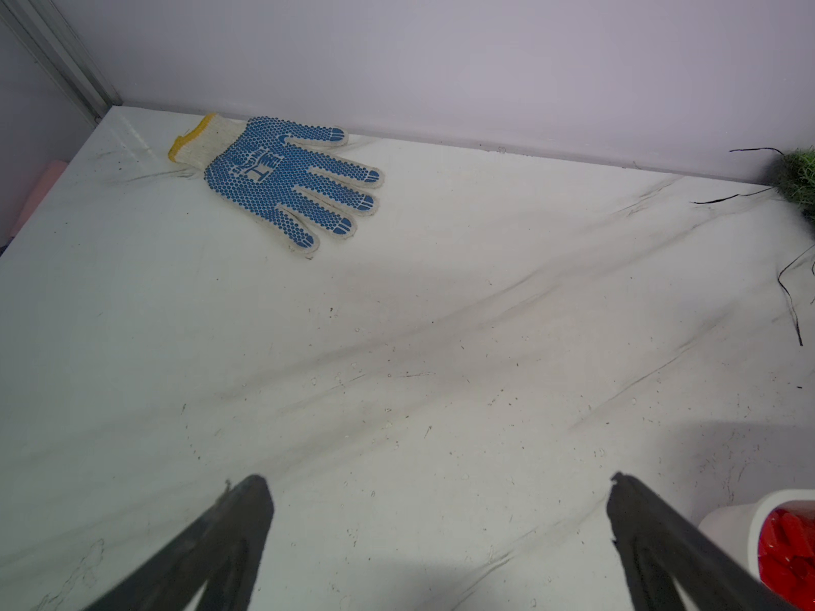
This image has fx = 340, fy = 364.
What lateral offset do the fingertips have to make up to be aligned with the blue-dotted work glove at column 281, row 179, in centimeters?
left 17.5
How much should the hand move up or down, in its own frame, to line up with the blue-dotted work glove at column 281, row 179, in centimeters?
up 3.0
